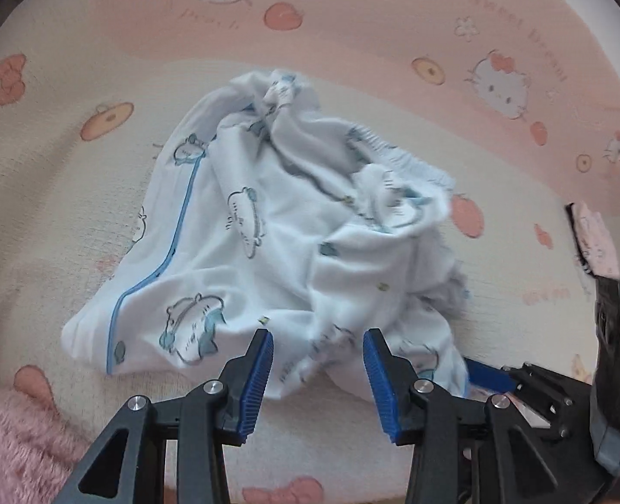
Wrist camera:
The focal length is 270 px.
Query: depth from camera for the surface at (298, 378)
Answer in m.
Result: Maybe 0.128 m.
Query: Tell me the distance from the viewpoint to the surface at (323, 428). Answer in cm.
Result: The surface at (323, 428) sits about 14.8 cm away.
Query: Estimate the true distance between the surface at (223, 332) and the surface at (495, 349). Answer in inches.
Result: roughly 9.3 in
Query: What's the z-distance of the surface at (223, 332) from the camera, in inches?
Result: 4.9 in.
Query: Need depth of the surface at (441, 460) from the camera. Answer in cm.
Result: Looks like 4.1 cm.
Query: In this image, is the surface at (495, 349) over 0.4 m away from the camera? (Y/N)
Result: N.
